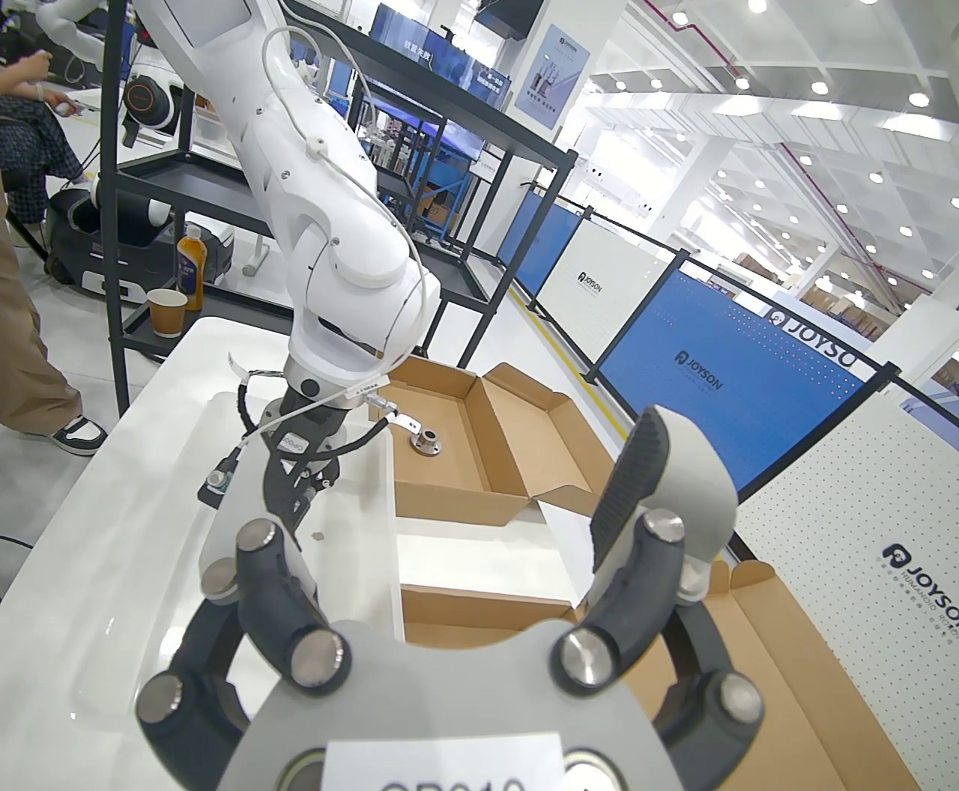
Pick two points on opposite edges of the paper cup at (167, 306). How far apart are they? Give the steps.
Real size ≈ 10.0 cm
Edge pixels: (167, 289), (167, 337)
Size in the image = 337 - 289 = 48 px
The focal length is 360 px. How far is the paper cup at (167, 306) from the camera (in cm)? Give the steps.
Distance = focal length · real size / size in the image = 360 · 10.0 / 48 = 75.0 cm
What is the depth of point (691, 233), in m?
4.967
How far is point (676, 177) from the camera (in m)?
4.587
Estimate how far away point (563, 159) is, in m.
0.656
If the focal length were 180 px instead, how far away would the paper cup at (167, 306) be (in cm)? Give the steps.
Distance = focal length · real size / size in the image = 180 · 10.0 / 48 = 37.5 cm
